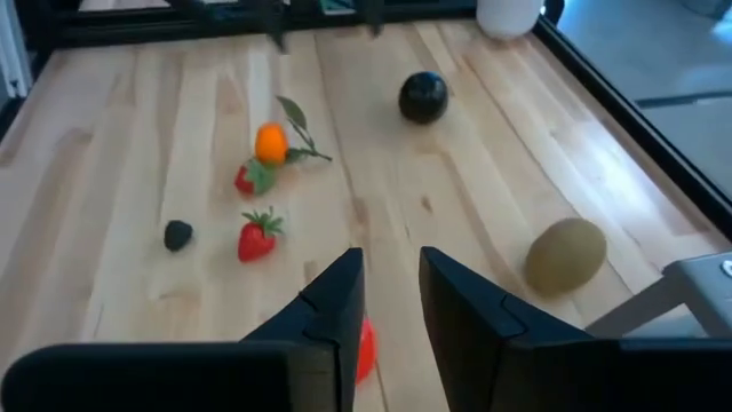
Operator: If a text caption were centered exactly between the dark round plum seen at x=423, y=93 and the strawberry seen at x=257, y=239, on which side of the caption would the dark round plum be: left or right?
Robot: right
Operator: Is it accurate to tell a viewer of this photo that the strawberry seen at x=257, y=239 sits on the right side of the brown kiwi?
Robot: no
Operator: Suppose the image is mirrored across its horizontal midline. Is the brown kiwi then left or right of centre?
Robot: right
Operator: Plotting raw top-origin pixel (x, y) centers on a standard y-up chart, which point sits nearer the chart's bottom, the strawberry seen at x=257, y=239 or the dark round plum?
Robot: the dark round plum
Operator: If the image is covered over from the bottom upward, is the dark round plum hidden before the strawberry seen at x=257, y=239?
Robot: no
